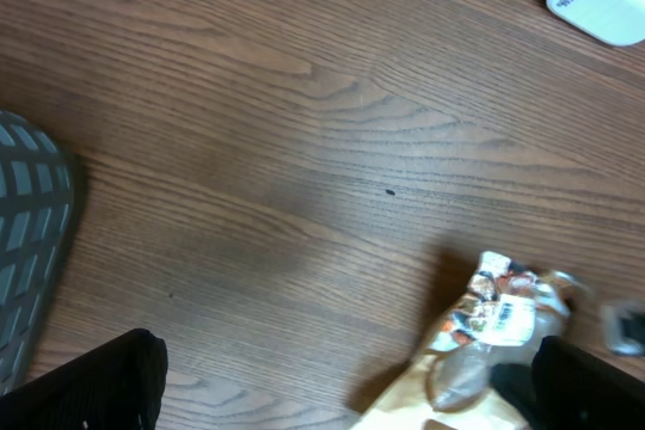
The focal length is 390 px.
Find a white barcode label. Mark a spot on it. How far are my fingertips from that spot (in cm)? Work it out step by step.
Where the fingertips would meet: at (343, 353), depth ~ 9.5 cm
White barcode label: at (508, 332), depth ~ 33.5 cm
Ahead = object depth - fingertip depth = 33.5 - 9.5 = 24.0 cm
Right of the fingertips ~ 14.0 cm
Down from the fingertips ~ 6.7 cm
Straight-line distance = sqrt(ahead**2 + right**2 + down**2) = sqrt(24.0**2 + 14.0**2 + 6.7**2) = 28.6 cm
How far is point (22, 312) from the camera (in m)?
0.261
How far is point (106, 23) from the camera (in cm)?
29.6
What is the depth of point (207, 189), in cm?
31.9
